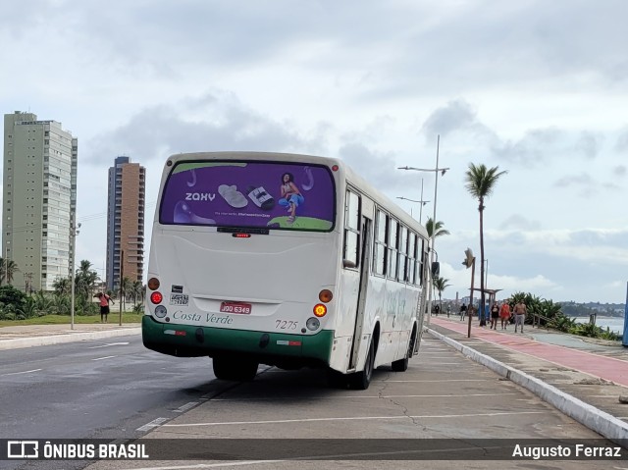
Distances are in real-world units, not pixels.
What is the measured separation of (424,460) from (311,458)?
3.50 feet

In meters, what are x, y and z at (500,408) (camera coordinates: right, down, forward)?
(2.75, 2.55, 13.59)

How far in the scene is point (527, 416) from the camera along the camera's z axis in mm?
12688

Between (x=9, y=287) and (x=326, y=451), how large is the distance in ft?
199

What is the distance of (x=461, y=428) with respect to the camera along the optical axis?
36.4ft

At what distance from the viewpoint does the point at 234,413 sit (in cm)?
1155

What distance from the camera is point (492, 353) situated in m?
26.6

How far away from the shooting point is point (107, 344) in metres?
28.9

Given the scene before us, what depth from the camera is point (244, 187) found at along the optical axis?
13.0 m

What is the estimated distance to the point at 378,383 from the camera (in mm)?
17203

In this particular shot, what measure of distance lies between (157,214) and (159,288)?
3.58 ft

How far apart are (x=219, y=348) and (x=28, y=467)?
5215 mm

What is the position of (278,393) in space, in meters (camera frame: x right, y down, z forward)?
(-0.55, 2.46, 14.33)

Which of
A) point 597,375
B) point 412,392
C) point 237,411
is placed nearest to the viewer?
point 237,411

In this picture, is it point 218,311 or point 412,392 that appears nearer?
point 218,311

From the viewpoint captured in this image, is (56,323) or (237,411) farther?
(56,323)

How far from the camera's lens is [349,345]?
13734 millimetres

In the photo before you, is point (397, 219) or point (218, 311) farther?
point (397, 219)

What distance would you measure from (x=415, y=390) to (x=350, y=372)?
2.48 meters

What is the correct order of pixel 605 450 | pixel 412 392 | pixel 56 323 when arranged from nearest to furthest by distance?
pixel 605 450
pixel 412 392
pixel 56 323

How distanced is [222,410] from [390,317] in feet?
19.5

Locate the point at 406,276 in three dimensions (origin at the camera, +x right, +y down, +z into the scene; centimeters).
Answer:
(189, 84, 1886)

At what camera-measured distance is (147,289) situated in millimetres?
13172
